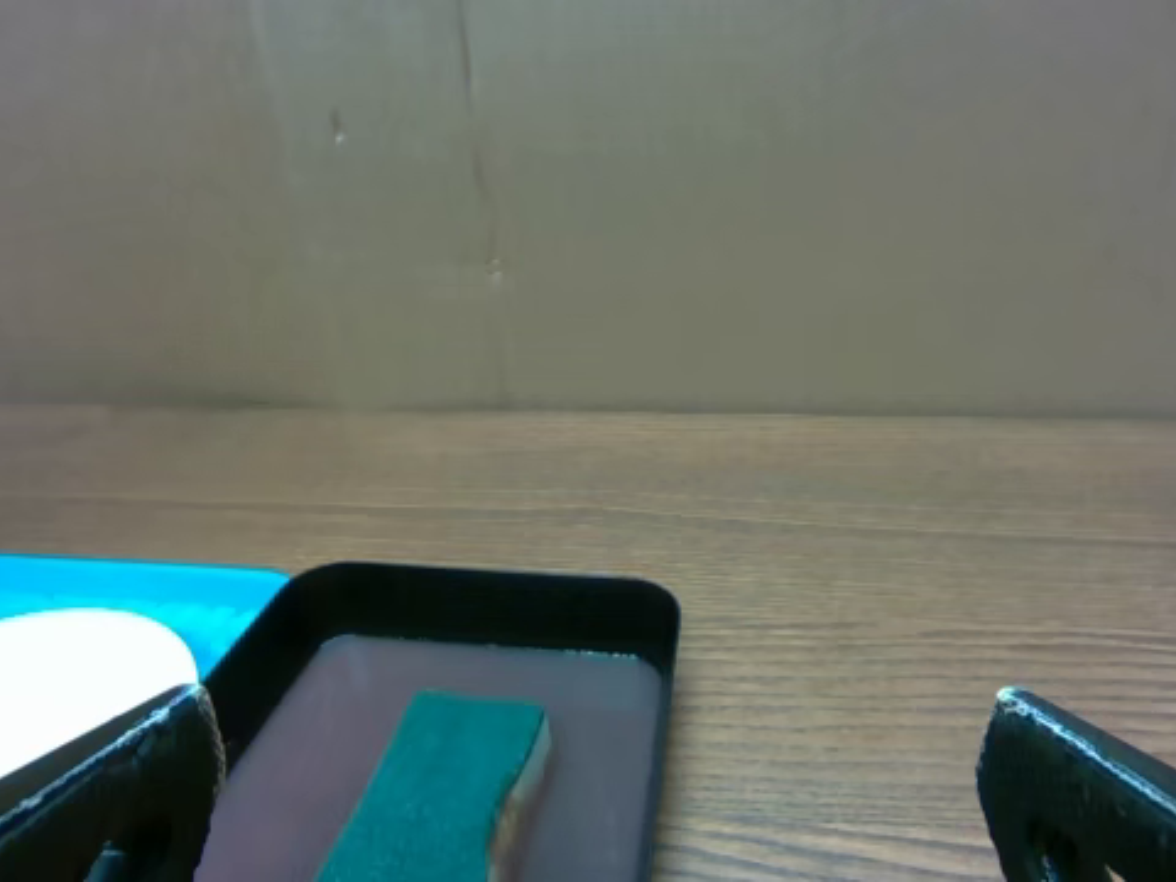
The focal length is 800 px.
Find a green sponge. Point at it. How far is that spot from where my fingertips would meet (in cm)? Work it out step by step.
Where the fingertips would meet: at (594, 729), depth ≈ 9.5 cm
Green sponge: at (432, 831), depth ≈ 25.6 cm
Ahead = object depth − fingertip depth = 25.6 − 9.5 = 16.1 cm
Right of the fingertips ≈ -5.3 cm
Down from the fingertips ≈ 9.3 cm
Straight-line distance = √(ahead² + right² + down²) = √(16.1² + (-5.3)² + 9.3²) = 19.3 cm
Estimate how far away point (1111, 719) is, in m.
0.326
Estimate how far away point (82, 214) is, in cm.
63.8
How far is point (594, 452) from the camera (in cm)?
57.6
